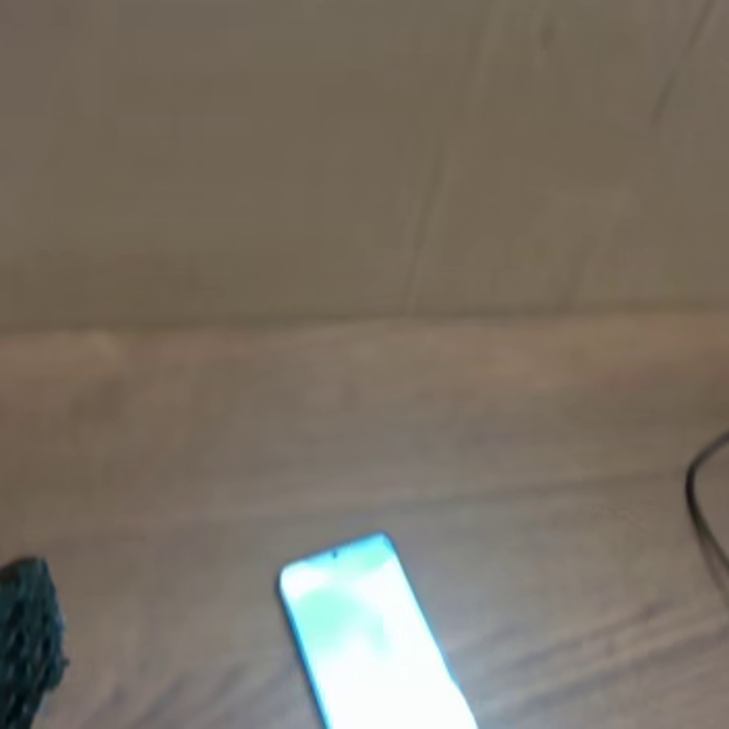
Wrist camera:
Measured sideways from the fingers, the position of the phone is 0.5 cm to the left.
The phone lies ahead of the gripper tips, along the gripper axis, by 19.2 cm.
The gripper, to aim squarely at the phone, must move in the image down.
